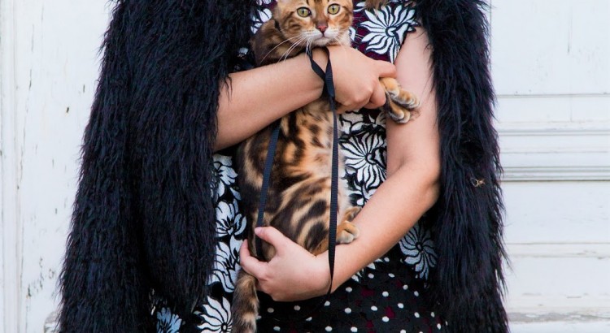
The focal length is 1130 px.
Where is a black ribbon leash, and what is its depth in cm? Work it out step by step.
Location: (333, 181)
Endpoints: (294, 320), (323, 47)
Apparent size = sqrt((323 - 294)**2 + (320 - 47)**2) = 275 px
Real size ~ 40.0 cm
Depth = focal length * real size / apparent size = 1130 * 40.0 / 275 = 164.4 cm
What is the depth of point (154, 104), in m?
1.671
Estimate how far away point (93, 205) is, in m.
1.724
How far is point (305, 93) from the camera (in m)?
1.671
